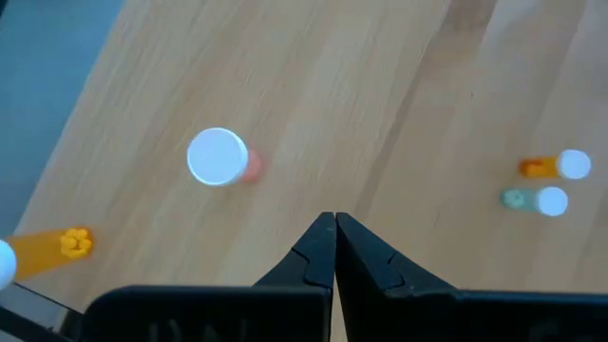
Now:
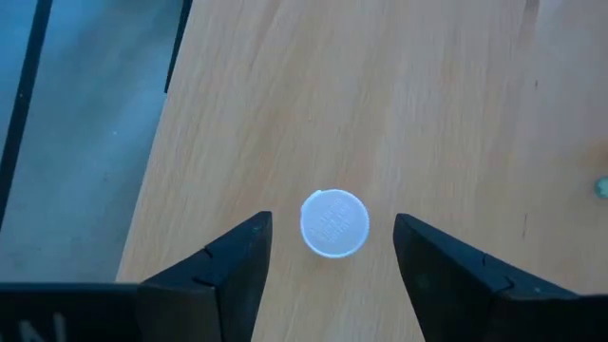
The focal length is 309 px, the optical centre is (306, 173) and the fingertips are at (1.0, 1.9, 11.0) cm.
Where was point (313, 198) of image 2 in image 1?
[203, 134]
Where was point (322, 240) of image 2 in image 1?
[202, 169]
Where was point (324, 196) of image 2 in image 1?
[210, 132]
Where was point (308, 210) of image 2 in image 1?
[196, 143]
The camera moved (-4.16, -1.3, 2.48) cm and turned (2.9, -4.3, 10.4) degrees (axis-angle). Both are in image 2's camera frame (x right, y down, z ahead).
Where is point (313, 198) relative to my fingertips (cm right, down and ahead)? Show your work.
Match in image 1: (203, 134)
Lens distortion: small
Without the rotation = (203, 134) rotated by (-2.9, 4.3, -10.4) degrees = (225, 167)
Disparity in x = 225 − 313 = -88 px
Pixels from centre = 225 − 306 = -81 px
Depth = (focal length × move right − pixels from centre × move ahead) ÷ disparity = (309 × (-4.16) − (-81) × 2.48) ÷ (-88) = (-1285.44 − (-200.88)) ÷ (-88) = -1084.56 ÷ (-88) = 12.3 cm
Right of the camera = (x − centre x) × depth ÷ focal length = (313 − 306) × 12.3 ÷ 309 = 0.3 cm
Down from the camera = (y − centre y) × depth ÷ focal length = (198 − 173) × 12.3 ÷ 309 = 1.0 cm
From the fingertips = (right, down, depth) − fingertips = (0.3, 1.0, 12.3) − (1.0, 1.9, 11.0) = (-0.7, -0.9, 1.3) cm
Between the fingers? no
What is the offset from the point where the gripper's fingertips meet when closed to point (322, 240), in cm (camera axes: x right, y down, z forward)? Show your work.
Match in image 1: (202, 169)
Lens distortion: small
Without the rotation = (202, 169) rotated by (-2.9, 4.3, -10.4) degrees = (229, 201)
Disparity in x = 229 − 322 = -93 px
Pixels from centre = 229 − 306 = -77 px
Depth = (focal length × move right − pixels from centre × move ahead) ÷ disparity = (309 × (-4.16) − (-77) × 2.48) ÷ (-93) = (-1285.44 − (-190.96)) ÷ (-93) = -1094.48 ÷ (-93) = 11.8 cm
Right of the camera = (x − centre x) × depth ÷ focal length = (322 − 306) × 11.8 ÷ 309 = 0.6 cm
Down from the camera = (y − centre y) × depth ÷ focal length = (240 − 173) × 11.8 ÷ 309 = 2.6 cm
From the fingertips = (right, down, depth) − fingertips = (0.6, 2.6, 11.8) − (1.0, 1.9, 11.0) = (-0.4, 0.7, 0.8) cm
Between the fingers? maybe
